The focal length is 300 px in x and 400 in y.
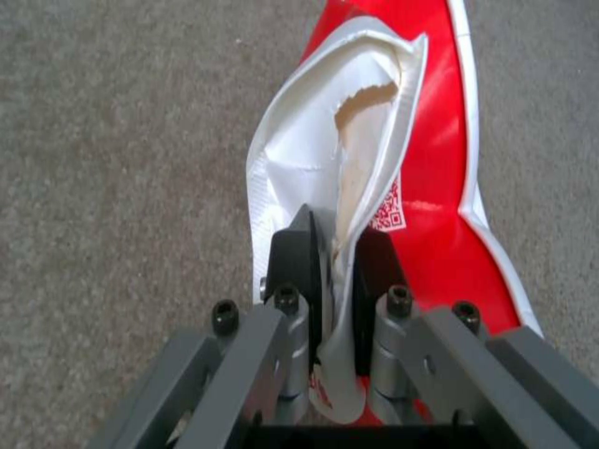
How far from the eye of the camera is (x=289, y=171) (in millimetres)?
130

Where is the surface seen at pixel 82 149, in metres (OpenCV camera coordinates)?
(-0.100, -0.026, 0.140)

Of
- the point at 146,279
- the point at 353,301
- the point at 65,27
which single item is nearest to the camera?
the point at 353,301

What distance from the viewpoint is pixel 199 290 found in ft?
0.433

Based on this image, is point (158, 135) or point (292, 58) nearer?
point (158, 135)

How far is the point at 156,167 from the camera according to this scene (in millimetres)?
147

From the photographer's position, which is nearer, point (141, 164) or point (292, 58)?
point (141, 164)

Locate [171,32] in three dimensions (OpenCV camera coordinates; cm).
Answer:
(-7.4, -8.3, 17.4)

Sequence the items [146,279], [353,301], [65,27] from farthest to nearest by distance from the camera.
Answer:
[65,27]
[146,279]
[353,301]

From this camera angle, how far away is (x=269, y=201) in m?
0.136

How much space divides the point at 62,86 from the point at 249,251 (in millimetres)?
109

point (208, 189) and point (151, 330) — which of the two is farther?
point (208, 189)

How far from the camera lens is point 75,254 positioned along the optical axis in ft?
0.406

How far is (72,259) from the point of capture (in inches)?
4.82

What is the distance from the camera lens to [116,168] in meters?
0.141

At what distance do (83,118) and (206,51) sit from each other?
0.229 feet

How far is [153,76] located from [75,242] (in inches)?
3.01

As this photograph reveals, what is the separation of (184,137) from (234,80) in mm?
41

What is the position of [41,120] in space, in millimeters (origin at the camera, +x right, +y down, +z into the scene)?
(-118, -36, 138)

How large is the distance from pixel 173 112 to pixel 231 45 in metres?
0.051

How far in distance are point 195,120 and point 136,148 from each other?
3.1 centimetres

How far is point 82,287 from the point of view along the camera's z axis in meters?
0.120

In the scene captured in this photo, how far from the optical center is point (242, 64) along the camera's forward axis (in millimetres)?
181
